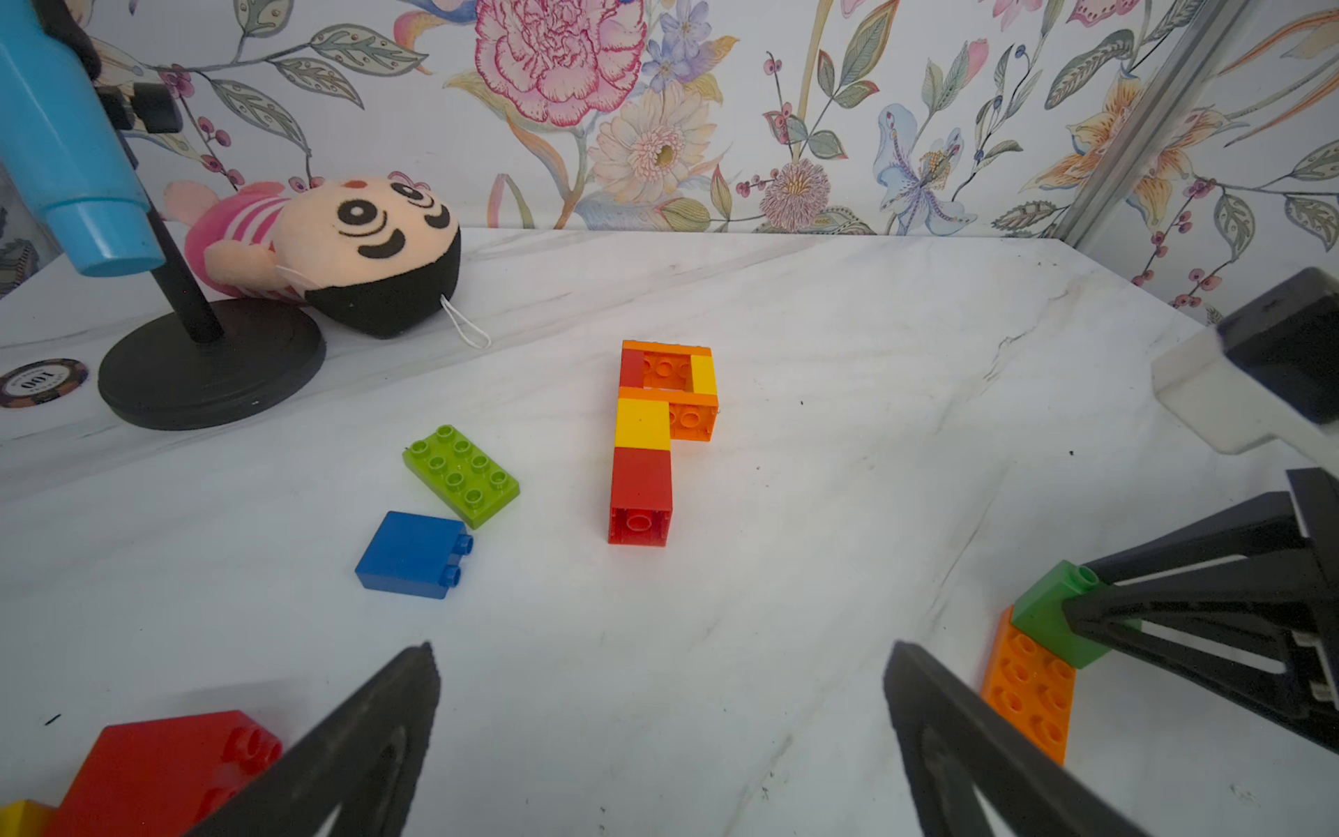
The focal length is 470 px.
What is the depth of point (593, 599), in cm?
23.2
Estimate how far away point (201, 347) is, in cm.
29.3
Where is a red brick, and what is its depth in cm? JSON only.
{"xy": [166, 767], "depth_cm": 14.8}
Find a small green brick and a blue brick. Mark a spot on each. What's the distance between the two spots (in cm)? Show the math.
Small green brick: pixel (1051, 617), depth ≈ 21.6 cm
Blue brick: pixel (414, 555), depth ≈ 22.0 cm
Gap across the image ≈ 29.7 cm
Depth gap = 22.0 - 21.6 = 0.4 cm
Distance = √(gap across the image² + depth gap²) = √(29.7² + 0.4²) = 29.7 cm
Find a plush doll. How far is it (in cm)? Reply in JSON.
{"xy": [349, 245], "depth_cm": 28.8}
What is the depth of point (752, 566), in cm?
25.4
